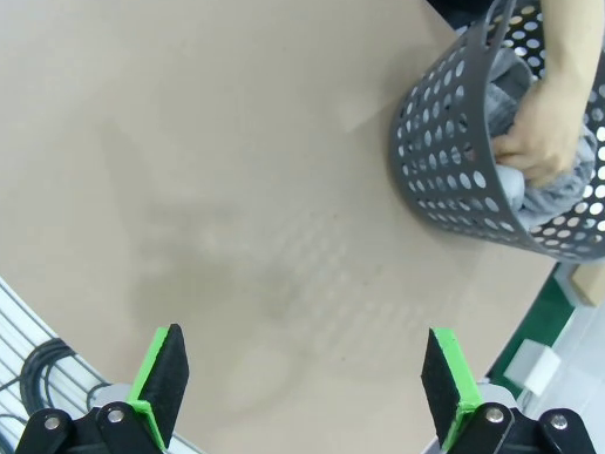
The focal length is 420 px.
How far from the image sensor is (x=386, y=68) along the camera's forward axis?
1.557 feet

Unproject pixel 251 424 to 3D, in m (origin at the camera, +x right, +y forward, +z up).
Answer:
(-0.056, 0.430, -0.216)

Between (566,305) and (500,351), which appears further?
(566,305)

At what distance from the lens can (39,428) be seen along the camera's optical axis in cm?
8.2

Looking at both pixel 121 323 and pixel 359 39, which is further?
pixel 359 39

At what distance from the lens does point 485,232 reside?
351 mm

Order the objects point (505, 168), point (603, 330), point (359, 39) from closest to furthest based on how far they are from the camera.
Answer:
point (505, 168)
point (359, 39)
point (603, 330)

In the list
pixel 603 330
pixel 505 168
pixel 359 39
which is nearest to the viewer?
pixel 505 168

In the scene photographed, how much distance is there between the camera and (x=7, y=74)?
1.167 feet

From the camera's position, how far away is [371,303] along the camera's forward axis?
0.467 m

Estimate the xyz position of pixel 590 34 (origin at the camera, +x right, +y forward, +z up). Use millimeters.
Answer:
(248, 280, 165)

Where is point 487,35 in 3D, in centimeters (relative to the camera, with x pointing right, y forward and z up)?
(14.5, 28.8, 15.0)

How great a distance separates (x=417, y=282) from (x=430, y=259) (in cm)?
3.1

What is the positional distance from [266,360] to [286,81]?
0.299 metres

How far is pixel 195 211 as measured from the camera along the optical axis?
41.5 centimetres

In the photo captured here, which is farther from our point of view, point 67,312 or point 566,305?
point 566,305

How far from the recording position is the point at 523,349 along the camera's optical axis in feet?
5.020

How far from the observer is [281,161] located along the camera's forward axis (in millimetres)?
440

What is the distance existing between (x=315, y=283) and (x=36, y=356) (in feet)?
1.258

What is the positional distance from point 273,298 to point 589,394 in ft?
4.864

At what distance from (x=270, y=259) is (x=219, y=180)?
0.096 meters

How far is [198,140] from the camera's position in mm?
416

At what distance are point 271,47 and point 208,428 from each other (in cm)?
42.0
